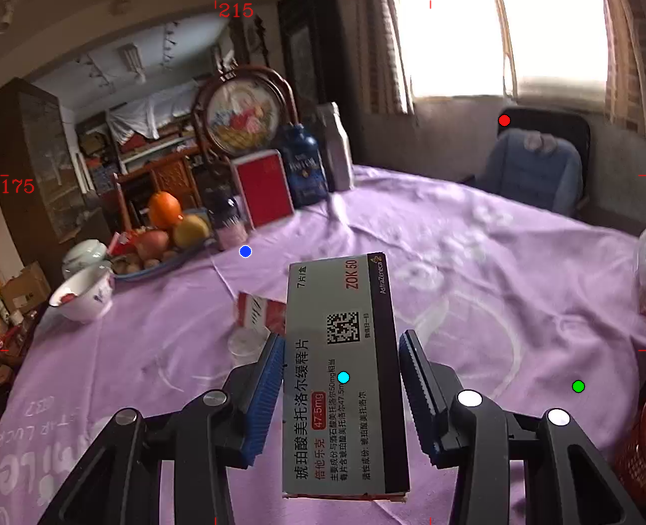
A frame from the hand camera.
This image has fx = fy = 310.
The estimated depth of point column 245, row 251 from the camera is 533 mm.
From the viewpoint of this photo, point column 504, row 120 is 994 mm away.
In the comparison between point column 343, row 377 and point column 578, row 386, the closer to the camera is point column 343, row 377.
